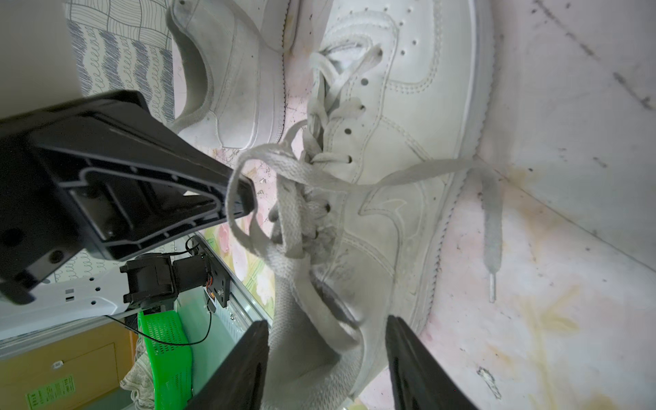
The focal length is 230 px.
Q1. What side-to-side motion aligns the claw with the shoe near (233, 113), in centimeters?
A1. 9.5 cm left

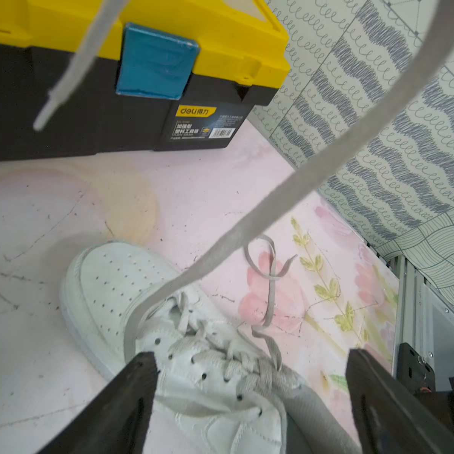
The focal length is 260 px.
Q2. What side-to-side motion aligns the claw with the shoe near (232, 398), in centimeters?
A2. 1.2 cm left

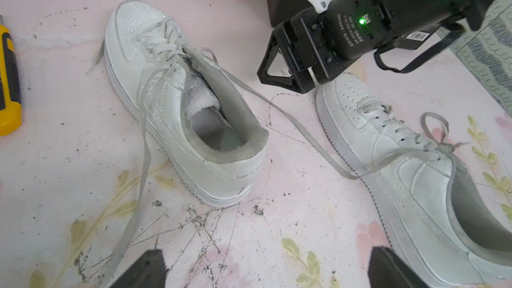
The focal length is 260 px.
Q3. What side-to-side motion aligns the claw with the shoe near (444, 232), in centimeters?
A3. 17.8 cm right

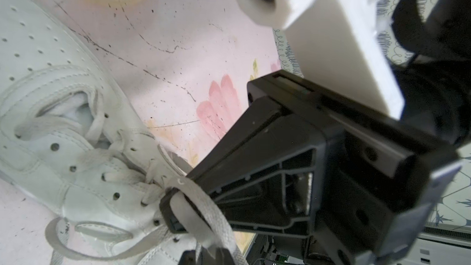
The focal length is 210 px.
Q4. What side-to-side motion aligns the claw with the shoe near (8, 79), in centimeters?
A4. 9.5 cm left

